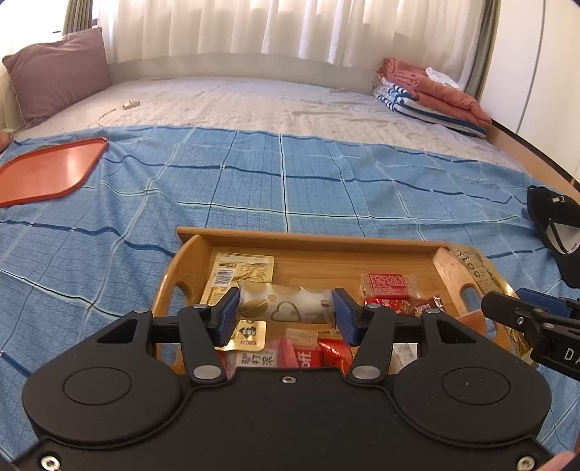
Query: depth of the surface at (277, 111)
In mm, please.
Result: Around 805 mm.
Query: Find the distance between the surface at (391, 196) and the camera. In mm, please.
Result: Roughly 462 mm from the viewpoint.
Query: Depth reading at the surface at (334, 231)? In mm, please.
Result: Roughly 372 mm.
Query: I wonder if the surface at (393, 84) is further away from the camera than the surface at (270, 375).
Result: yes
Query: I want to know how far the surface at (367, 343) is from the camera. In mm, please.
Result: 74 mm, roughly.
